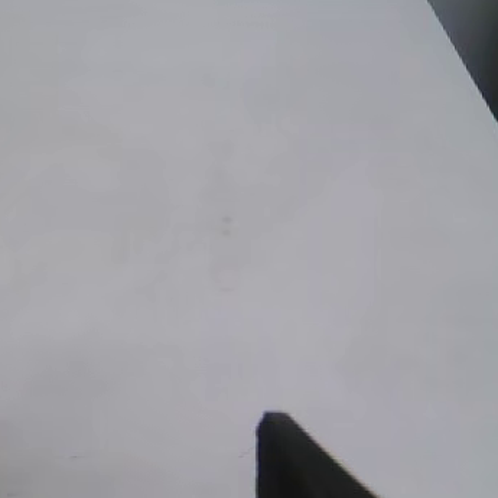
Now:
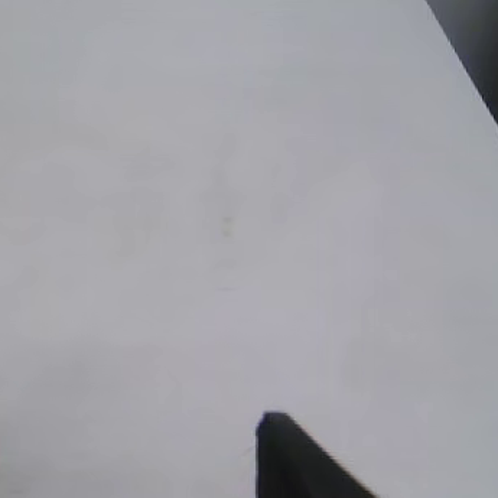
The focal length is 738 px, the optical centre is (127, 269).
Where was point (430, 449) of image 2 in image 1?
[431, 450]
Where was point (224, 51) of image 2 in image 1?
[224, 50]
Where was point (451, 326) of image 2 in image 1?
[451, 326]
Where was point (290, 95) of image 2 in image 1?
[291, 95]
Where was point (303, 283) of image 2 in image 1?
[303, 283]
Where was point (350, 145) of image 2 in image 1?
[350, 144]
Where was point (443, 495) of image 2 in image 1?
[444, 496]
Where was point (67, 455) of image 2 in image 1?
[66, 456]
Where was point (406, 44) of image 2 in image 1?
[406, 43]
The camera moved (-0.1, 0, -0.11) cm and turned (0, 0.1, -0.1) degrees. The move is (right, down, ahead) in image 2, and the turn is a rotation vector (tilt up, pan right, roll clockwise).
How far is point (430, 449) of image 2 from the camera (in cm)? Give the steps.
Match in image 1: (431, 450)
Lens distortion: small
With the camera's turn undone = (431, 450) rotated by (0, -0.1, 0.1) degrees = (429, 450)
Disparity in x = 429 - 430 = -1 px, too small to triangulate
Depth ≈ 35.6 cm
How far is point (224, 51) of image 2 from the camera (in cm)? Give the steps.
Match in image 1: (224, 50)
Lens distortion: small
With the camera's turn undone = (224, 50) rotated by (0, -0.1, 0.1) degrees = (223, 50)
Disparity in x = 223 - 224 = -1 px, too small to triangulate
Depth ≈ 59.0 cm
